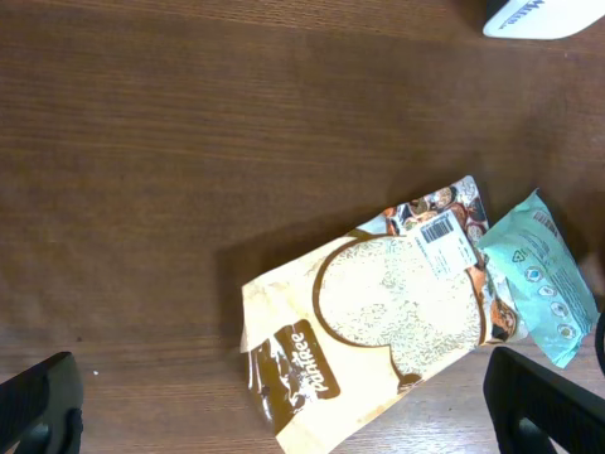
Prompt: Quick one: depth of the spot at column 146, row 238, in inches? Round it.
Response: Roughly 12 inches from the viewpoint.

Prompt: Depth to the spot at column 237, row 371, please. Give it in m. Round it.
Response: About 0.33 metres from the camera.

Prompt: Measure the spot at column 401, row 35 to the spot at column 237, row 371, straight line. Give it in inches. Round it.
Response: About 12 inches, straight-line.

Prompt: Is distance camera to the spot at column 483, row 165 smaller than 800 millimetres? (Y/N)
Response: Y

